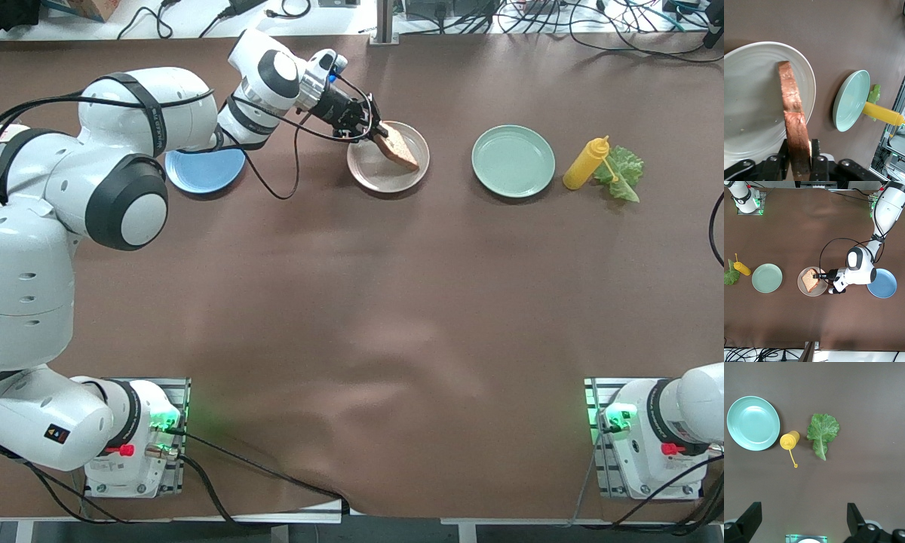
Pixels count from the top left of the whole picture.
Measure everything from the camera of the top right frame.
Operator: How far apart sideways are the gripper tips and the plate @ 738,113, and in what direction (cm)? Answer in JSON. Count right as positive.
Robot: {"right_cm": -8.9}
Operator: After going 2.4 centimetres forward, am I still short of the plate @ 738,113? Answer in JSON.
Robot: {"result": true}
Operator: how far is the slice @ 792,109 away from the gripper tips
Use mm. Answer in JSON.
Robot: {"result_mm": 48}
